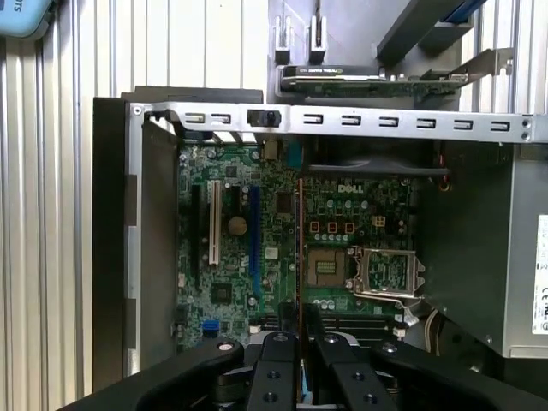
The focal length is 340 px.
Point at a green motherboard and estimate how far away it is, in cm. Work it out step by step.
Location: (238, 194)
Endpoints: (179, 245), (410, 249)
Size in the image = √((410 - 179)² + (249 - 245)²) = 231 px
Real size ≈ 24.5 cm
Depth = focal length × real size / size in the image = 340 × 24.5 / 231 = 36.1 cm
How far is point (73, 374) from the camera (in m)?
0.375
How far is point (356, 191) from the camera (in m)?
0.356
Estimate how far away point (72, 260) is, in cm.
37.2
